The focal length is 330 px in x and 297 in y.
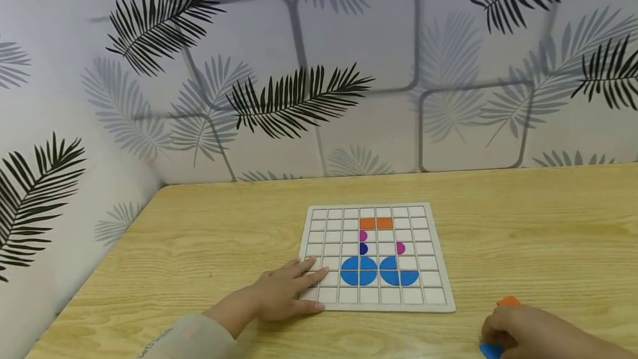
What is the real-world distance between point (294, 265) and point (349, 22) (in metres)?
0.42

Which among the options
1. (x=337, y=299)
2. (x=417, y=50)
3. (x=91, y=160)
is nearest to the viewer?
(x=337, y=299)

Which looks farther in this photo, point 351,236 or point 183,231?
point 183,231

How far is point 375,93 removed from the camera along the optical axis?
58.6 centimetres

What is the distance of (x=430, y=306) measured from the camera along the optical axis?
440 millimetres

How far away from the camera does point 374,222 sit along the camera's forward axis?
0.58 meters

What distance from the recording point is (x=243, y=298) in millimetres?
394

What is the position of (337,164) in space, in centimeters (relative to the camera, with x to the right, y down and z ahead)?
(3.9, -3.5, 68.7)

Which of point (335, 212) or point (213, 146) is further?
point (213, 146)

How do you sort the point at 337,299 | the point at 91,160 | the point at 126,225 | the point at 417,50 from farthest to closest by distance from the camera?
the point at 126,225 > the point at 91,160 > the point at 417,50 > the point at 337,299

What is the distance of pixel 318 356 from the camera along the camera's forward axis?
415 mm

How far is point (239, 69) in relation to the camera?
1.883ft

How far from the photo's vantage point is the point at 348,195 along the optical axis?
649 millimetres

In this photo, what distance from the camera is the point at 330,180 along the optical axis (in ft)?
2.31

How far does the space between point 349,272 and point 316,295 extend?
0.202 feet

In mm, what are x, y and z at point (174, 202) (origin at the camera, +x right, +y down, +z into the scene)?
(-306, 53, 712)

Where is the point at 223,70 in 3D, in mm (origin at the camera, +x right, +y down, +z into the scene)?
(-169, -212, 579)

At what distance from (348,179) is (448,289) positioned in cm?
31.4

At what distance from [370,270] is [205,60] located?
473 millimetres

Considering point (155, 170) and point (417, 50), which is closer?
point (417, 50)

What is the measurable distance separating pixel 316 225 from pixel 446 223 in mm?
219

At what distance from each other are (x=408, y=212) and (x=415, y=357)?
10.04 inches

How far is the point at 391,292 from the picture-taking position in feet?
1.52
